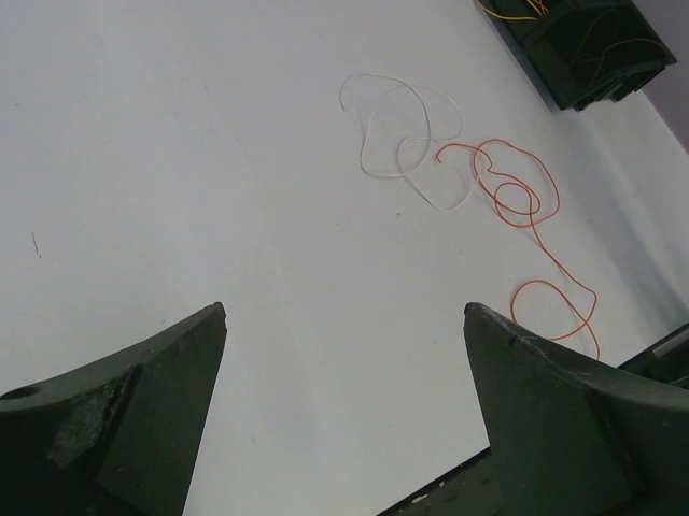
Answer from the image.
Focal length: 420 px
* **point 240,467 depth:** 33.0 centimetres
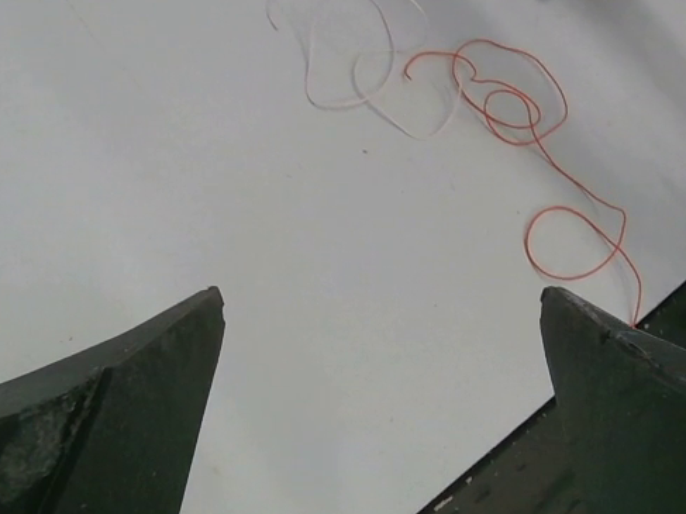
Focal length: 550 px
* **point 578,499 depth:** 39.2 centimetres
